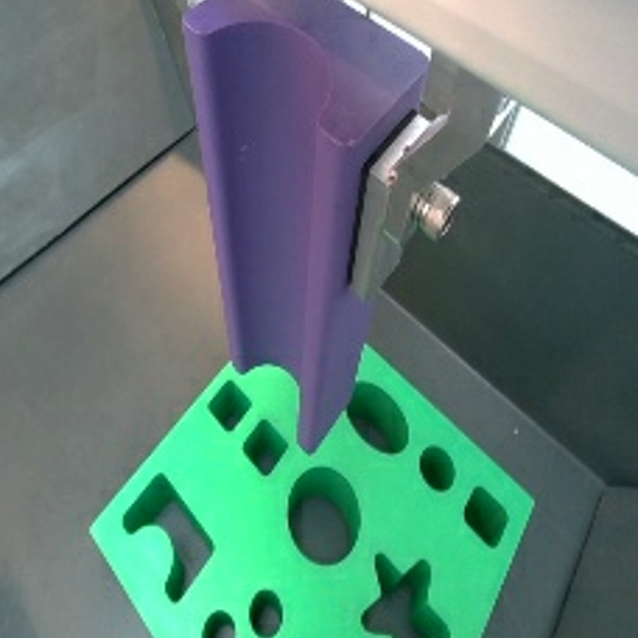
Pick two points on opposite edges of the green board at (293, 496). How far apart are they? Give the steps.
Real size ≈ 29.9 cm
Edge pixels: (116, 496), (527, 496)
Apparent size = 527 - 116 = 411 px
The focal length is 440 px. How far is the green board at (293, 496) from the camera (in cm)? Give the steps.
Depth = focal length * real size / apparent size = 440 * 29.9 / 411 = 32.0 cm
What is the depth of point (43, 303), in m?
0.457
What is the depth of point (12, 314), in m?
0.450
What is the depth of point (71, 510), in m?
0.357
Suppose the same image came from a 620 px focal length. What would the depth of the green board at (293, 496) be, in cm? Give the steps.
Depth = focal length * real size / apparent size = 620 * 29.9 / 411 = 45.1 cm
